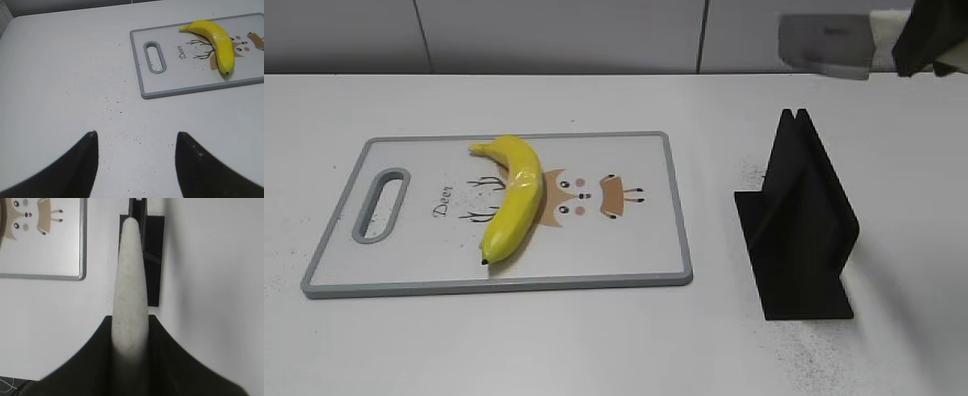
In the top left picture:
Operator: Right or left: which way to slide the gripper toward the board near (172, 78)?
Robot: right
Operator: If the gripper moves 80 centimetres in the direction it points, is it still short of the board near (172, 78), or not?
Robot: no
